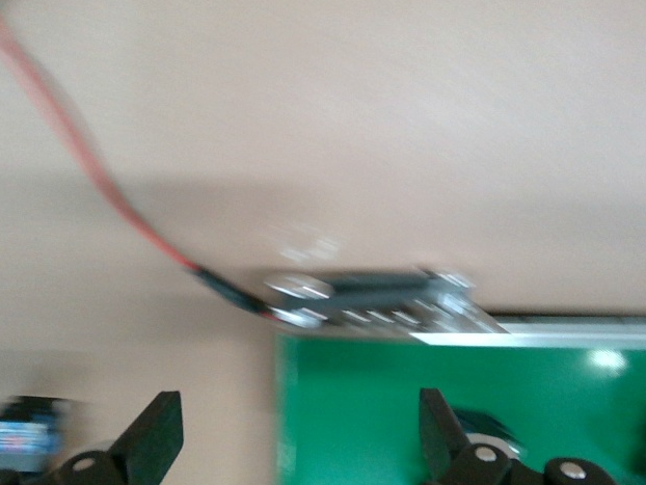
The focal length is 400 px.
the spot at (x=299, y=150) observed depth (cm): 27
camera-to-spot at (x=145, y=170) distance (cm): 27
further back: the spot at (x=525, y=272) or the spot at (x=149, y=473): spot at (x=525, y=272)
